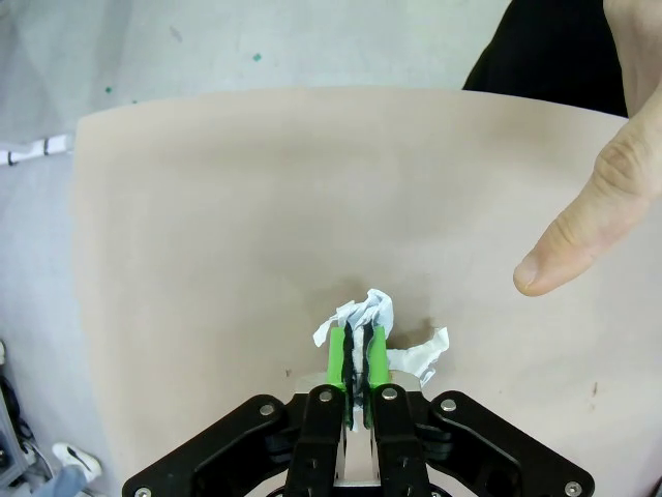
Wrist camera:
Input: depth check: pixel column 77, row 89 vs pixel column 124, row 283, which is farther
Reply in plain English.
Output: Pixel column 77, row 89 lies farther out.
Input: whether pixel column 408, row 383 is farther from the viewer than pixel column 53, row 290
Output: No
Input: At what distance from the camera does pixel column 421, row 66 appear, in cm? Reply in plain English.
Output: The depth is 102 cm.
Input: From where this photo was taken, how far away is pixel column 110, row 169, in cm? Reply in plain English.
Output: Close to 18 cm.
Input: What's the camera's distance to pixel column 268, row 108, in cm? Reply in plain English.
Output: Approximately 18 cm.
Input: How far from pixel column 268, row 108 is pixel column 110, row 169, in cm? Reply in plain English.
Output: They're about 10 cm apart.
Input: For the log: distance between pixel column 77, row 89 and pixel column 408, row 383, in cm? Reply in plain English.
Output: Straight line: 149 cm.
